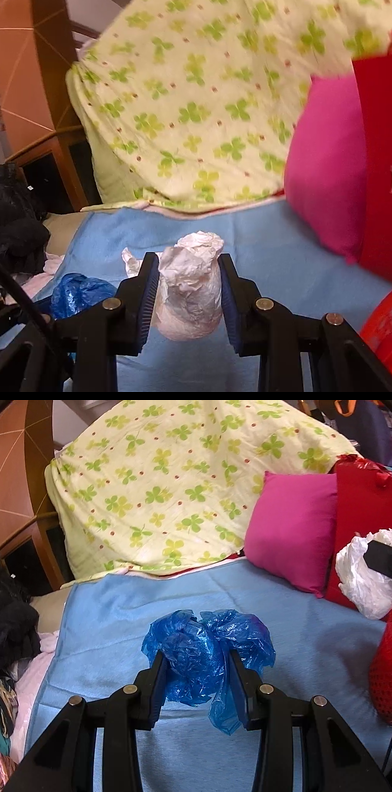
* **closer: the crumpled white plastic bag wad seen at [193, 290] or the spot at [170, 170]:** The crumpled white plastic bag wad seen at [193, 290]
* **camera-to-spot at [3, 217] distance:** 0.60 metres
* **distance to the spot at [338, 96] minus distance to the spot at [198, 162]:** -0.53 metres
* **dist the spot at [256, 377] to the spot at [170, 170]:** 0.77 metres
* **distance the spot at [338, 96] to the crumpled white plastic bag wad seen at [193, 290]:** 0.48 metres
